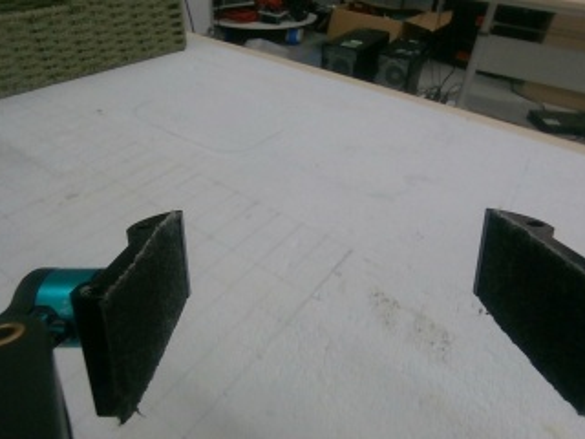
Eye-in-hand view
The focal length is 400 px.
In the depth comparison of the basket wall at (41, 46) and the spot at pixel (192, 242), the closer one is the spot at pixel (192, 242).
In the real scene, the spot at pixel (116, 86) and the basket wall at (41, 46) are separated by eight centimetres, point to point.
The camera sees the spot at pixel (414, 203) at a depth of thirty centimetres.
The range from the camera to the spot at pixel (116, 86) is forty-four centimetres.
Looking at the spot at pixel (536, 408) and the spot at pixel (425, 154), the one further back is the spot at pixel (425, 154).
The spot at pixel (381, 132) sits thirty-nine centimetres from the camera.
